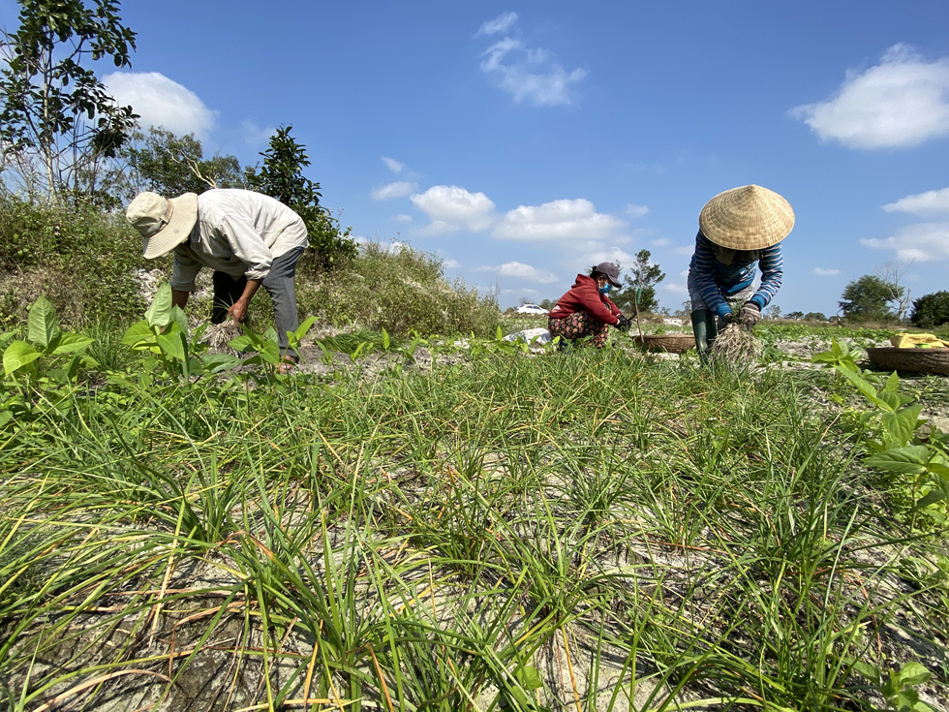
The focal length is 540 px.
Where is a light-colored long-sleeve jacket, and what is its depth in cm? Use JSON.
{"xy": [236, 236], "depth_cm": 244.9}
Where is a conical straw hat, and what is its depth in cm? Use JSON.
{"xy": [747, 218], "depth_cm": 237.3}
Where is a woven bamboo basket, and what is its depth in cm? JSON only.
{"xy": [666, 342], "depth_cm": 373.9}
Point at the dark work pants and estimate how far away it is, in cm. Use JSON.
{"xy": [273, 287], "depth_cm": 265.7}
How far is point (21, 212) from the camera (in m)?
3.83
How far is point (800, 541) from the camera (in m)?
1.15
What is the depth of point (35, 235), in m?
3.80
